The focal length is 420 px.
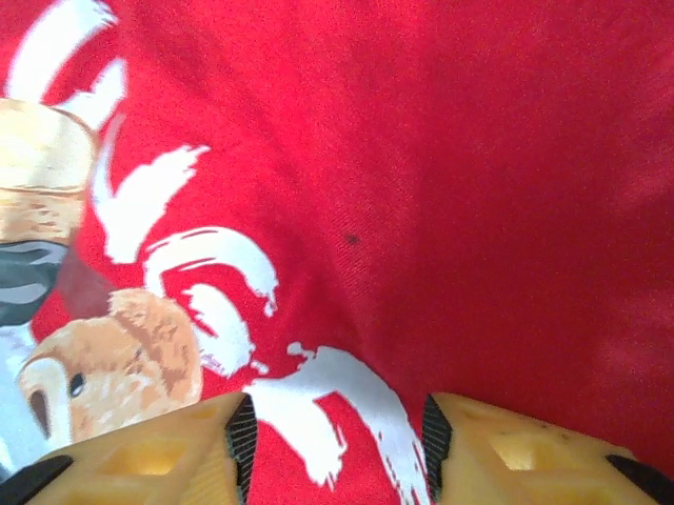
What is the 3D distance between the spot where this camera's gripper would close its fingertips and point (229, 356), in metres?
0.04

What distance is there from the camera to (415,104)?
0.09m

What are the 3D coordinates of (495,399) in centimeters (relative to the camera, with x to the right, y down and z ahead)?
(3.5, 3.1, 9.1)

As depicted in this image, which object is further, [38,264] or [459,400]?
[38,264]

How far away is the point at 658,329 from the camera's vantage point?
0.08 meters

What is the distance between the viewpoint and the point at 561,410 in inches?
3.35

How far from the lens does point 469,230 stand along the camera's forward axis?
9.0 cm

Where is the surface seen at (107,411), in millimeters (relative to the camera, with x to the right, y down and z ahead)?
(-80, 54, 142)

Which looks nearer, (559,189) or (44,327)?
(559,189)

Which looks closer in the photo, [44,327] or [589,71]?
[589,71]

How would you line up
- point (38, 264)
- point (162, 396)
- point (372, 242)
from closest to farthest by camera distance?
point (372, 242)
point (162, 396)
point (38, 264)

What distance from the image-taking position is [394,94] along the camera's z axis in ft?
0.29

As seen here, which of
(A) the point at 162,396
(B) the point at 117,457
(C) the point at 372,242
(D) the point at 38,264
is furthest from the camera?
(D) the point at 38,264

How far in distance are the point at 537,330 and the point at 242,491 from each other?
7.3cm

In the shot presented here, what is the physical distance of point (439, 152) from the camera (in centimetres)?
8.9

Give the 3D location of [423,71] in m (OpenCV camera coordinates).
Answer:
(0.018, -0.039, 0.086)

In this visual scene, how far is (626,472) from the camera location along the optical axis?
59 mm

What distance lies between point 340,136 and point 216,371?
7.9 cm

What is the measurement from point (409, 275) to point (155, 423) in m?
0.06

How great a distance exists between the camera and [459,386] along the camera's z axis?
0.310 ft

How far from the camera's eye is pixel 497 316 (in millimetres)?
90

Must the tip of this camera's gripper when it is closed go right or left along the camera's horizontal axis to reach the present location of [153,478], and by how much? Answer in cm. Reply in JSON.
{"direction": "left", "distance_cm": 2.7}

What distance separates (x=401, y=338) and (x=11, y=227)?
14.4 cm

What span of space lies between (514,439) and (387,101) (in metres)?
0.07

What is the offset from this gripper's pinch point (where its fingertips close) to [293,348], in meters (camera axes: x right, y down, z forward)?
(-0.013, -0.010, 0.023)

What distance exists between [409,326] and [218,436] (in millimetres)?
49

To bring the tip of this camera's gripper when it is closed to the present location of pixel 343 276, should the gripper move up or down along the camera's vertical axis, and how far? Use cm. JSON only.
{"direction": "up", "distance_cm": 3.1}
